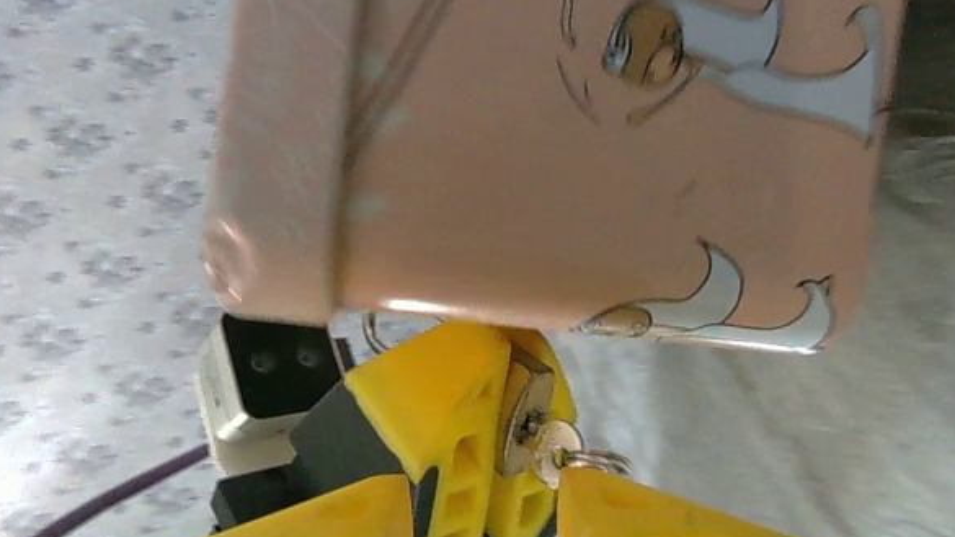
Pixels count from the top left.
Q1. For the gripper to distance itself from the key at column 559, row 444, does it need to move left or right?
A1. Left.

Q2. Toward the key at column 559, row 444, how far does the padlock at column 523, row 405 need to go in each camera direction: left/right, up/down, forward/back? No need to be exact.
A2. Right 1 centimeter / down 2 centimeters / forward 2 centimeters.

